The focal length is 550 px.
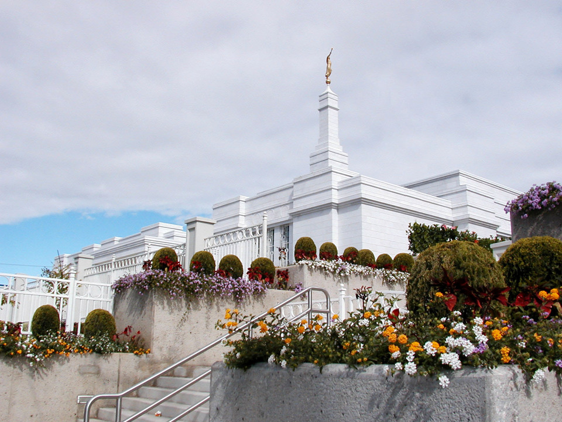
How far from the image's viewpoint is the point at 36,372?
763 cm

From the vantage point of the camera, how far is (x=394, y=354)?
4.20 meters

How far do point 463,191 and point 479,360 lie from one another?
1829 cm

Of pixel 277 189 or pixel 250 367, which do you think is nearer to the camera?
pixel 250 367

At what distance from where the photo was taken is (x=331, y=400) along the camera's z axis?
14.7ft

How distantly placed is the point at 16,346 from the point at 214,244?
557 cm

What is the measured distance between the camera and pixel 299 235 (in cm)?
1880

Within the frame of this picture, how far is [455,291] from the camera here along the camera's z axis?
5176 mm

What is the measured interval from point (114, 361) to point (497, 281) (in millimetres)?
5547

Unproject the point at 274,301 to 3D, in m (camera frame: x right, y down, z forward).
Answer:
(-0.11, 1.67, 10.19)

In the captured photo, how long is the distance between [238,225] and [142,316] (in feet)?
43.9

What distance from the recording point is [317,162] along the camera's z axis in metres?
20.0

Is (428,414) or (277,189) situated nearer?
(428,414)

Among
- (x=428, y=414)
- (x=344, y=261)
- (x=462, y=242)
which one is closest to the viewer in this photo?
(x=428, y=414)

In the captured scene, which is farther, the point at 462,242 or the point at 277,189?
the point at 277,189

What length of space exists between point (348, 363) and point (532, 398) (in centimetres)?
137

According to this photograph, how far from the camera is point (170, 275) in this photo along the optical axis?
8797mm

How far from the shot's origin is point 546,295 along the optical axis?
481 centimetres

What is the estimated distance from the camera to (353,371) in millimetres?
4406

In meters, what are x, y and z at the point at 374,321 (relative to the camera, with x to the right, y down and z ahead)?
(0.84, 0.99, 4.93)

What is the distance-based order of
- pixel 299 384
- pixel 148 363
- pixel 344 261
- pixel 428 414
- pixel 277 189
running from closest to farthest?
pixel 428 414 → pixel 299 384 → pixel 148 363 → pixel 344 261 → pixel 277 189

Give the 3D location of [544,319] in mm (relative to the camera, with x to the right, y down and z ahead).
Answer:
(2394, 980, 5000)

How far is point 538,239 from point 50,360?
676 centimetres
